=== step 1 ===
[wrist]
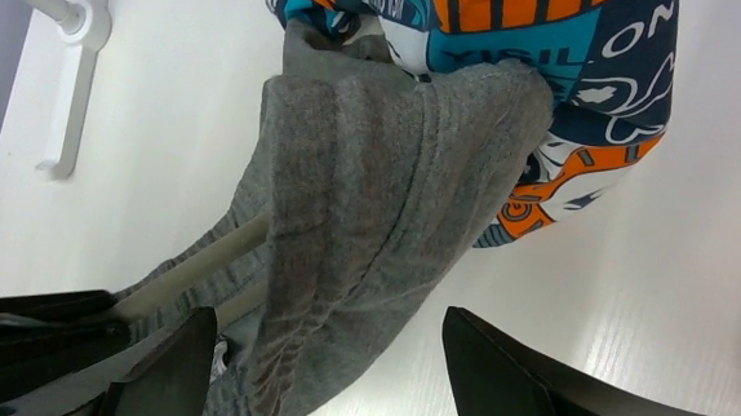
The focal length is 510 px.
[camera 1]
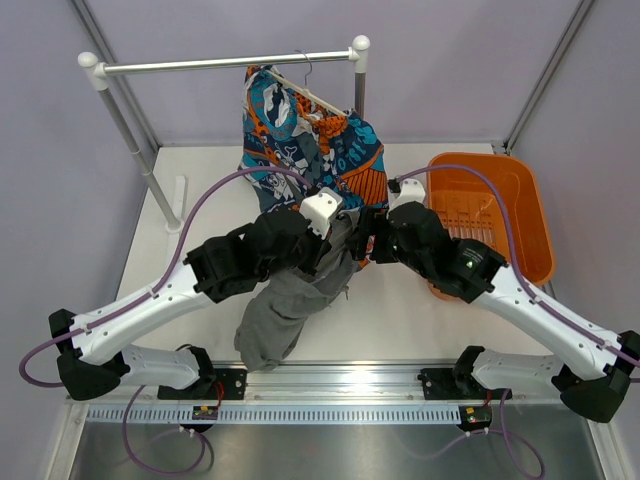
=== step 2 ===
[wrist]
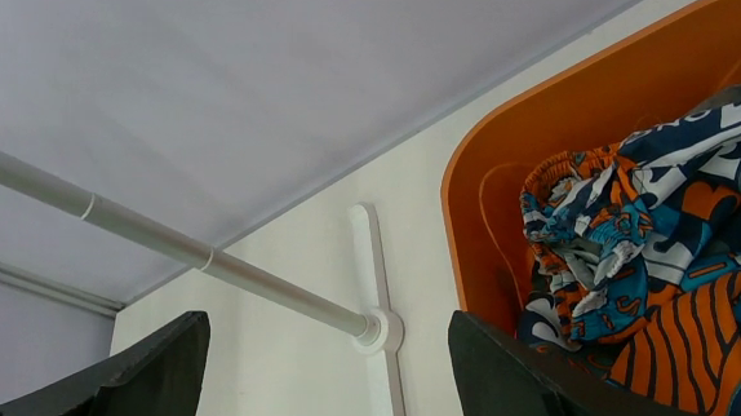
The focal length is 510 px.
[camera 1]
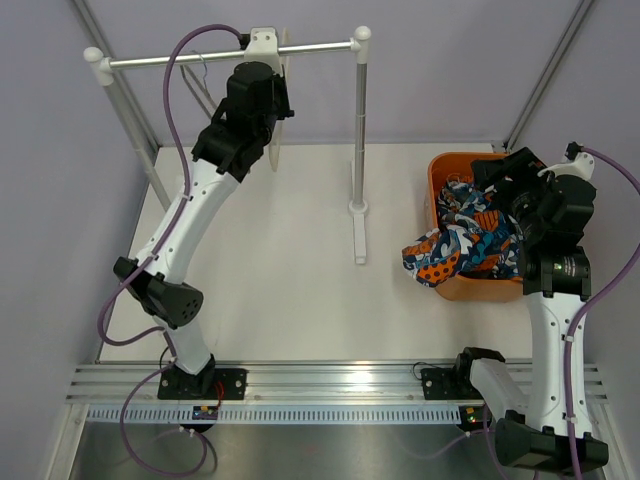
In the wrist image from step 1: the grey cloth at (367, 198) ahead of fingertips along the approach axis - 0.03 m.
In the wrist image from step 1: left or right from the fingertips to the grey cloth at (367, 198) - Right.
